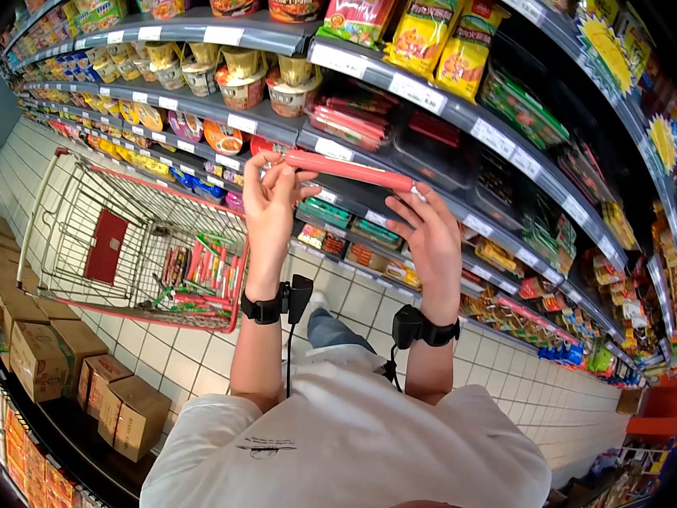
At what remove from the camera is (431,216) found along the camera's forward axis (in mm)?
301

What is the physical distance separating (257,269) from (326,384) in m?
0.211

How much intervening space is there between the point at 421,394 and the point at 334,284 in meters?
1.148

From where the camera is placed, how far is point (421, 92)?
0.367 m

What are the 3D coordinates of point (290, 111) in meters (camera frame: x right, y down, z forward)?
(-0.123, -0.371, 0.603)

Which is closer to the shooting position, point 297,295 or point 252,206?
point 252,206

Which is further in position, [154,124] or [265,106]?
[154,124]

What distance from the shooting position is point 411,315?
331mm

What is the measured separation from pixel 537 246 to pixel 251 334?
80.3 centimetres

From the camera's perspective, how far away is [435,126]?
2.240 ft

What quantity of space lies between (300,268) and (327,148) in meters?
0.973

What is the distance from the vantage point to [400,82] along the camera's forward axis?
36.5 centimetres

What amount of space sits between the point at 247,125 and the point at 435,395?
75.2 centimetres

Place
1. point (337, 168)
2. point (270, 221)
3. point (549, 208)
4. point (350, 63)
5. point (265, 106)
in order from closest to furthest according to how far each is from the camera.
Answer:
point (270, 221), point (337, 168), point (350, 63), point (265, 106), point (549, 208)

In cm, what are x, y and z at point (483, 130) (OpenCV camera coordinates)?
(26.0, -22.0, 37.8)

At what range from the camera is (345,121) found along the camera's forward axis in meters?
0.580

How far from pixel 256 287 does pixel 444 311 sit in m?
0.240

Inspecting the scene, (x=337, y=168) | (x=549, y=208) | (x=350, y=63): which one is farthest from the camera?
(x=549, y=208)

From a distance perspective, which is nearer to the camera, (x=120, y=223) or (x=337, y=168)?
(x=337, y=168)

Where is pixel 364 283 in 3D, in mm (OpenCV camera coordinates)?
(156, 176, 1535)

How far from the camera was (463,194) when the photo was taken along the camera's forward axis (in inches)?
24.13

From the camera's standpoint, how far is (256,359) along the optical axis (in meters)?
0.324

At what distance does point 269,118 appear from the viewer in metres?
0.607
